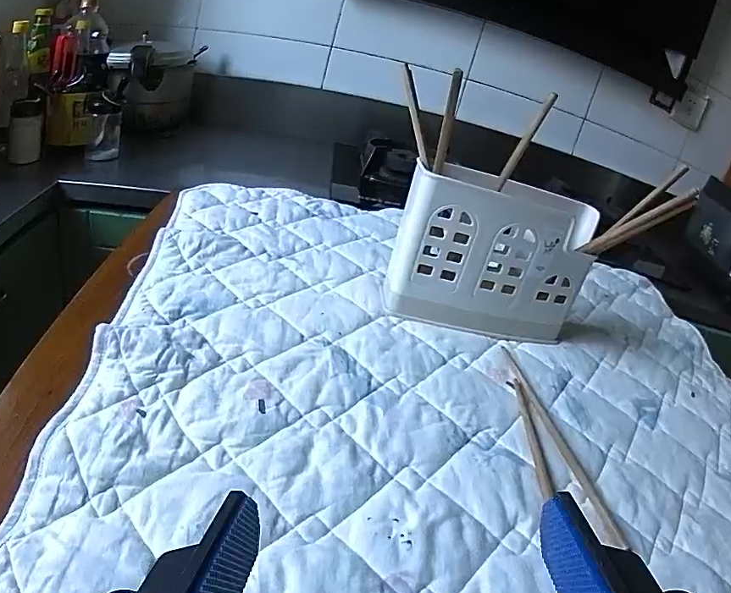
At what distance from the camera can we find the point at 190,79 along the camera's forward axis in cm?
101.9

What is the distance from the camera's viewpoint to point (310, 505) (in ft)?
0.93

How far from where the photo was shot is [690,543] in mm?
303

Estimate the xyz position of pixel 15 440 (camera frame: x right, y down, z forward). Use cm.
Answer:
(-23.1, 8.5, 27.7)

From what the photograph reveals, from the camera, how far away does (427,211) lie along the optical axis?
0.45m

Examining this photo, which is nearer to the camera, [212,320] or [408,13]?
[212,320]

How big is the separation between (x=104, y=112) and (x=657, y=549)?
0.96 meters

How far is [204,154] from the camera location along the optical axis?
3.046ft

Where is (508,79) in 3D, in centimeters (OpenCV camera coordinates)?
(33.8, -54.3, 117.2)

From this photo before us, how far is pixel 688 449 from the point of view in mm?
410

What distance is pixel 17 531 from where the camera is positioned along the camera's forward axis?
21.7 centimetres

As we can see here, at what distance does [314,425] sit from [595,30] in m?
1.16

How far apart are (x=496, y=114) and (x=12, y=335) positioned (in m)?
1.13

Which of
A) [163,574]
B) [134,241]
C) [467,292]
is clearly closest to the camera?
[163,574]

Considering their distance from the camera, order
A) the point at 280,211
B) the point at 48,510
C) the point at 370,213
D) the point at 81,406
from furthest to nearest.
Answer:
1. the point at 370,213
2. the point at 280,211
3. the point at 81,406
4. the point at 48,510

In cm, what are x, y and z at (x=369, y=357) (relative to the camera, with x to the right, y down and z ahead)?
(0.3, 5.0, 42.8)

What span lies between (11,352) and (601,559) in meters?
0.79

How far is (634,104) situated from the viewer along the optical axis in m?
1.19

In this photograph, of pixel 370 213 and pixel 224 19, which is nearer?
pixel 370 213

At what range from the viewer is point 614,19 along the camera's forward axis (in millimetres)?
1014

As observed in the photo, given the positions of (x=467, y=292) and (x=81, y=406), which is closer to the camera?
(x=81, y=406)

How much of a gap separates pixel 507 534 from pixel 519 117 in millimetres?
1146

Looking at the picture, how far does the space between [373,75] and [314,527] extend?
1.11 m
